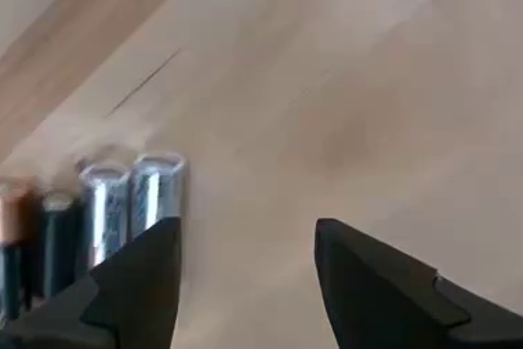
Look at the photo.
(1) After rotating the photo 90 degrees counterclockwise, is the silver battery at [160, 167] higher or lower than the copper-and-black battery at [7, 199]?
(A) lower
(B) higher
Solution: B
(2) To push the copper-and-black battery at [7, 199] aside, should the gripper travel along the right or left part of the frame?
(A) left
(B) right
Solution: A
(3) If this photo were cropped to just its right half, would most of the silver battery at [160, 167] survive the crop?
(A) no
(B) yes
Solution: A
